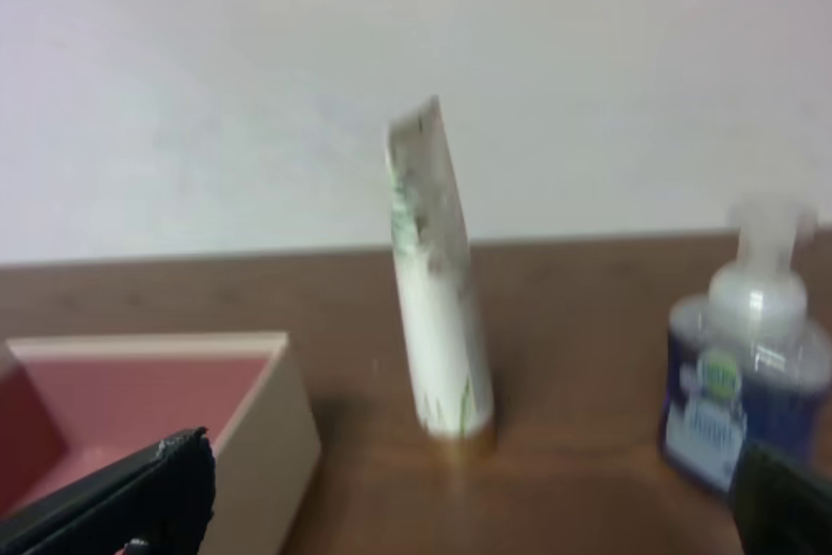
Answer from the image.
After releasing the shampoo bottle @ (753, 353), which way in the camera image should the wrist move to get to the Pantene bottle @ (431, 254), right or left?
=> left
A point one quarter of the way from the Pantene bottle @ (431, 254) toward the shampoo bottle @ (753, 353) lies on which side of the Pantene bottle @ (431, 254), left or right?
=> right
